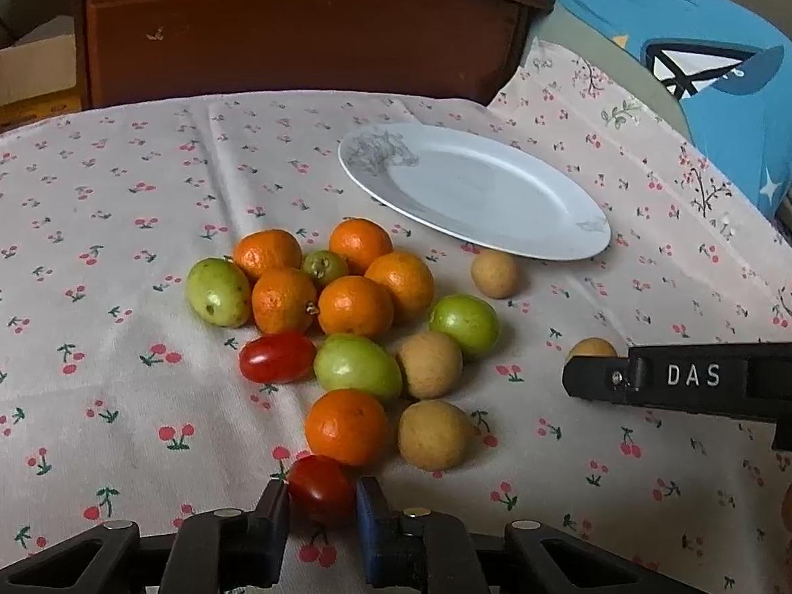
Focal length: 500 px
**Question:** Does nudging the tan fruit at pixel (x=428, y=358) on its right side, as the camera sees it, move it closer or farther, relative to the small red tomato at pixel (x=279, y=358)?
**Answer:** closer

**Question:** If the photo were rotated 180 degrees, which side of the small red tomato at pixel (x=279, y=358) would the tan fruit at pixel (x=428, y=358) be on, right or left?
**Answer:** left

